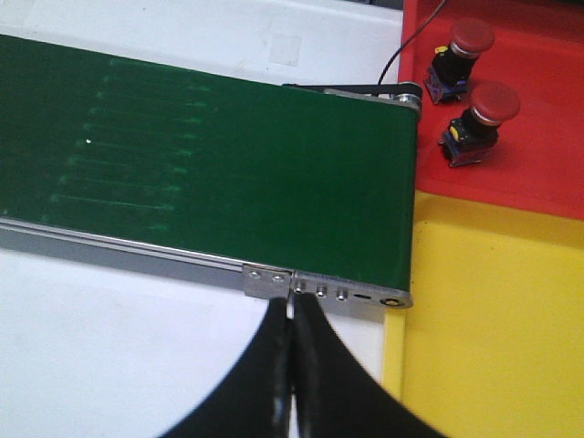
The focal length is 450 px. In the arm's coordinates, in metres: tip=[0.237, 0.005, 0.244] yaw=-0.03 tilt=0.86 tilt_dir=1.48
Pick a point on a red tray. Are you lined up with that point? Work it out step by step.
Red tray: at (532, 172)
Where the gripper would land if it went straight down: (277, 411)
Offset right in the picture: about 0.235 m
Offset up in the picture: about 0.199 m
Picture right, in the arm's axes = (cos(yaw), sin(yaw)) = (cos(-0.03), sin(-0.03)) = (1.000, -0.030)
Picture up, in the arm's axes = (-sin(yaw), cos(yaw)) = (0.030, 1.000)
Move = offset right * picture right + offset up * picture up = 0.235 * (1.000, -0.030) + 0.199 * (0.030, 1.000) = (0.241, 0.192) m
New position = tip + move = (0.237, 0.005) + (0.241, 0.192) = (0.478, 0.197) m
Distance to move = sqrt(0.241^2 + 0.192^2) = 0.308 m
Lined up (within 0.02 m)? 0.308 >= 0.02, so no
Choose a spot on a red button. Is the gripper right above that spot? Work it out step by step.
Red button: at (473, 36)
Where the gripper would land if it went straight down: (277, 411)
Offset right in the picture: about 0.164 m
Offset up in the picture: about 0.286 m
Picture right, in the arm's axes = (cos(yaw), sin(yaw)) = (cos(-0.03), sin(-0.03)) = (1.000, -0.030)
Picture up, in the arm's axes = (-sin(yaw), cos(yaw)) = (0.030, 1.000)
Move = offset right * picture right + offset up * picture up = 0.164 * (1.000, -0.030) + 0.286 * (0.030, 1.000) = (0.173, 0.281) m
New position = tip + move = (0.237, 0.005) + (0.173, 0.281) = (0.410, 0.286) m
Distance to move = sqrt(0.173^2 + 0.281^2) = 0.330 m
Lined up (within 0.02 m)? 0.330 >= 0.02, so no
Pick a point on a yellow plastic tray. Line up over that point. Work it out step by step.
Yellow plastic tray: at (485, 351)
Where the gripper would land if it went straight down: (277, 411)
Offset right in the picture: about 0.159 m
Offset up in the picture: about 0.041 m
Picture right, in the arm's axes = (cos(yaw), sin(yaw)) = (cos(-0.03), sin(-0.03)) = (1.000, -0.030)
Picture up, in the arm's axes = (-sin(yaw), cos(yaw)) = (0.030, 1.000)
Move = offset right * picture right + offset up * picture up = 0.159 * (1.000, -0.030) + 0.041 * (0.030, 1.000) = (0.160, 0.036) m
New position = tip + move = (0.237, 0.005) + (0.160, 0.036) = (0.397, 0.041) m
Distance to move = sqrt(0.160^2 + 0.036^2) = 0.164 m
Lined up to begin with (within 0.02 m)? 0.164 >= 0.02, so no
